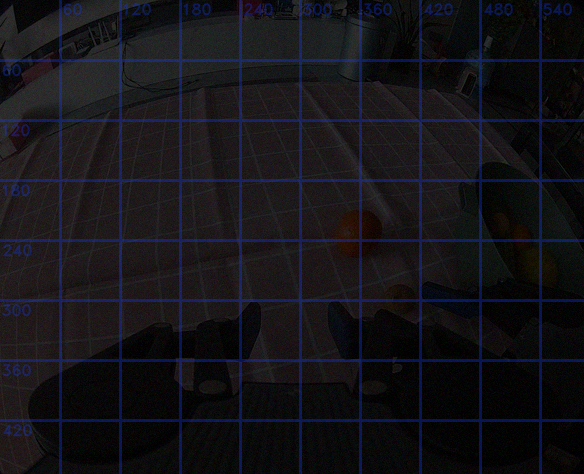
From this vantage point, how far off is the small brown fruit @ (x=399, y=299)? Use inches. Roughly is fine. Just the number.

8

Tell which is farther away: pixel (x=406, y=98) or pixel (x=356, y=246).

pixel (x=406, y=98)

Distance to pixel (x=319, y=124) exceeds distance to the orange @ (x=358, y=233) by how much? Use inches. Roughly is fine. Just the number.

6

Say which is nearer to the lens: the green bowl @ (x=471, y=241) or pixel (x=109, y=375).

pixel (x=109, y=375)

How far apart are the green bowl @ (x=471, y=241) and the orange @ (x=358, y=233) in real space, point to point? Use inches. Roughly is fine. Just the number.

4

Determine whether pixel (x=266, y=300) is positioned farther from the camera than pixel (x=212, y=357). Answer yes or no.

yes

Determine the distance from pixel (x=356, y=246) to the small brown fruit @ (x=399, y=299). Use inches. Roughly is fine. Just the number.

2

